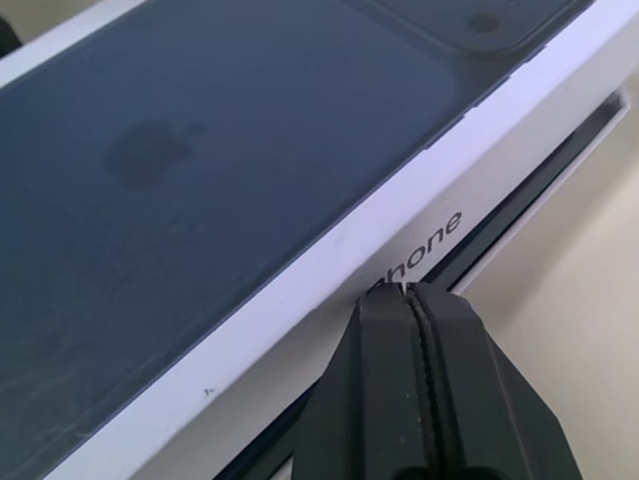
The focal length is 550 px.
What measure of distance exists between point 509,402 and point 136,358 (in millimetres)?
55

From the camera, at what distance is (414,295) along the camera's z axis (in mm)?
86

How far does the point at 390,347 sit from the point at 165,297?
0.129ft

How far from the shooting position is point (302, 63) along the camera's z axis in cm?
11.2

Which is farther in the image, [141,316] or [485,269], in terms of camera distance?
[485,269]

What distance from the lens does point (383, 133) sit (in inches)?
3.97

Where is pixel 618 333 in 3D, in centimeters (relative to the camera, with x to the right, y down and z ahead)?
(7.0, 2.2, 12.4)

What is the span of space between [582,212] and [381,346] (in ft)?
0.299

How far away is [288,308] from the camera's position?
0.281 feet

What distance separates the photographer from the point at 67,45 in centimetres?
12.6

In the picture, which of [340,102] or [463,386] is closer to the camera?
[463,386]

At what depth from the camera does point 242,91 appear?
110 millimetres

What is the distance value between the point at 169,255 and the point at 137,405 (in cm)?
2.5

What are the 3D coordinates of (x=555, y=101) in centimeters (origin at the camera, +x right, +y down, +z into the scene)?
(4.6, -2.7, 10.6)

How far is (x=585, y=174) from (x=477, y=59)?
0.053 metres

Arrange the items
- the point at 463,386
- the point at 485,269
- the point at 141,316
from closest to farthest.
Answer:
the point at 463,386
the point at 141,316
the point at 485,269

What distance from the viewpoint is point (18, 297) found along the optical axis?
0.094 meters

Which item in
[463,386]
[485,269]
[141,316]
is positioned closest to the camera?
[463,386]

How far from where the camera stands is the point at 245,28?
12.0 cm

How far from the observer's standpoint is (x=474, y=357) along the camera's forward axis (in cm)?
6.8

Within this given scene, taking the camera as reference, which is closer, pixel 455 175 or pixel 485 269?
pixel 455 175

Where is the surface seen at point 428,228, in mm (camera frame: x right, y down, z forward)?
(20, -2, 98)
